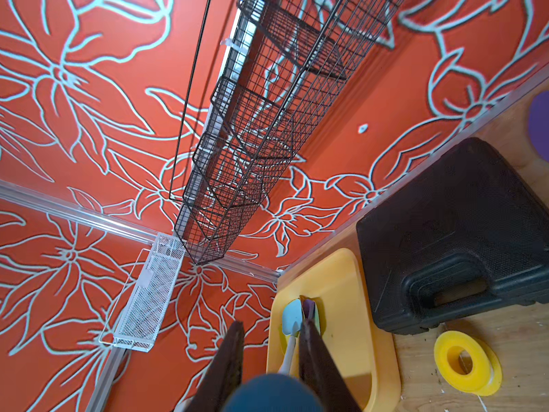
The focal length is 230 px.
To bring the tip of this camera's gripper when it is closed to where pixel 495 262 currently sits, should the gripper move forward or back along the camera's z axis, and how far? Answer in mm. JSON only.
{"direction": "forward", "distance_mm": 149}

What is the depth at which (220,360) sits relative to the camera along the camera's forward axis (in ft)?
0.249

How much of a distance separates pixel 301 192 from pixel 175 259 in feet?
1.372

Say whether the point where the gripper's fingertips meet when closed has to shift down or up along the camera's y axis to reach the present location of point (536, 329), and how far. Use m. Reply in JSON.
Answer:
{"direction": "down", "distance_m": 0.074}

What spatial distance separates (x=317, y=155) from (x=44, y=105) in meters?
0.562

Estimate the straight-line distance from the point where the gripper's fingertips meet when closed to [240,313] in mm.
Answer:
774

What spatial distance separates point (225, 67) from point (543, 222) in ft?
1.373

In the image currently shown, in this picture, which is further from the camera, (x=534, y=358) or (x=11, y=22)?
(x=11, y=22)

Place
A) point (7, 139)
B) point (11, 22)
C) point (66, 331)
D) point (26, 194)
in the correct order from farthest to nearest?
1. point (26, 194)
2. point (66, 331)
3. point (7, 139)
4. point (11, 22)

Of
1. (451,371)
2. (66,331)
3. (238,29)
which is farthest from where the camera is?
(66,331)

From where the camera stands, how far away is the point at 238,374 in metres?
0.079

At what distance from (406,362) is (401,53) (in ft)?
1.484

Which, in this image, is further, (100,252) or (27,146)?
(100,252)

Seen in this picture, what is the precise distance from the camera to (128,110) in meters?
0.441

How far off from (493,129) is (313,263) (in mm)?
485

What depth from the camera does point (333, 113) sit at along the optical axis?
1.477 ft

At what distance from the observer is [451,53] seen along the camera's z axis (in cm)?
35.8

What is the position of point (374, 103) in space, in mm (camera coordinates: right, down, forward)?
(187, -178, 429)

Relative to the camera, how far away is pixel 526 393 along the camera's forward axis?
243mm

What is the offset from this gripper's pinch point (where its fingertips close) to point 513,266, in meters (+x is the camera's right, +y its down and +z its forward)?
(0.237, 0.008, 0.136)

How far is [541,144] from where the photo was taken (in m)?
0.289

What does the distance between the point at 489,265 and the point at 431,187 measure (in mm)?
129

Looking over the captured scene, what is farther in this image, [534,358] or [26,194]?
[26,194]

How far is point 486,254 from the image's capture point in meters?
0.255

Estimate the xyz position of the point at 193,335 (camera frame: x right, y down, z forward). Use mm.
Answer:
(-246, 365, 705)

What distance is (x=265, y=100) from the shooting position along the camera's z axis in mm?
393

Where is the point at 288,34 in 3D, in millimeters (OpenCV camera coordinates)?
(20, -231, 329)
